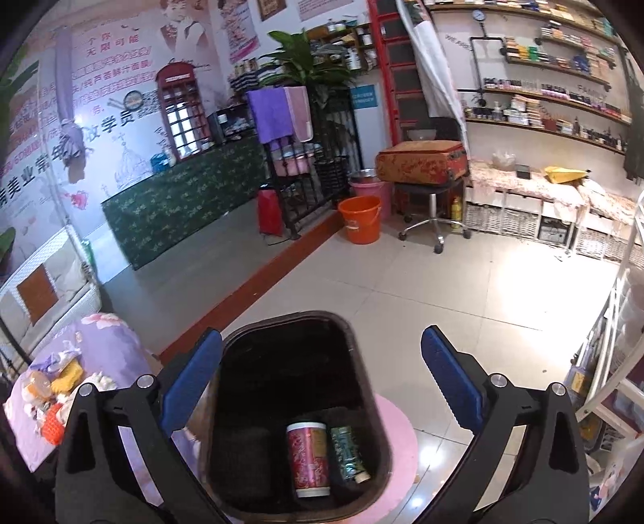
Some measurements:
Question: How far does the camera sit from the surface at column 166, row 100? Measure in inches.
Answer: It's 77.3 inches away.

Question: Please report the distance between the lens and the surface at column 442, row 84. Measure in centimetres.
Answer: Looks like 115.3 centimetres.

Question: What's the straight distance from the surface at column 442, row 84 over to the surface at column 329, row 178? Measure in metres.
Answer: 1.185 metres

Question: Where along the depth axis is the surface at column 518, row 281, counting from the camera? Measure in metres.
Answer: 1.043 metres.

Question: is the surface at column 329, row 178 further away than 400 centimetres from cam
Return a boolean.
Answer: False

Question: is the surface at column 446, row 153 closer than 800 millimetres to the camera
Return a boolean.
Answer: False

